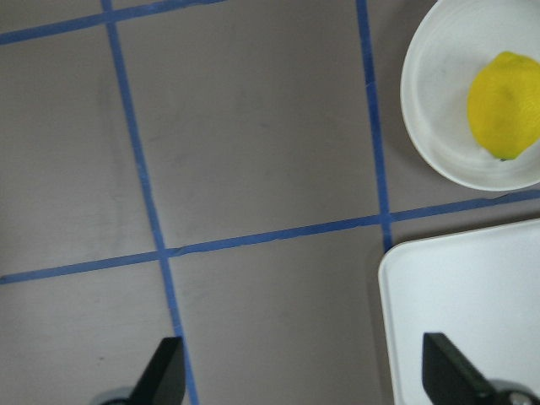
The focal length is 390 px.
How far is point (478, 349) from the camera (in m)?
0.396
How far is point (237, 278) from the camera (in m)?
0.390
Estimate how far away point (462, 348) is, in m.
0.396
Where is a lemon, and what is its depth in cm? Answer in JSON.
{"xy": [506, 105], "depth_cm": 33.0}
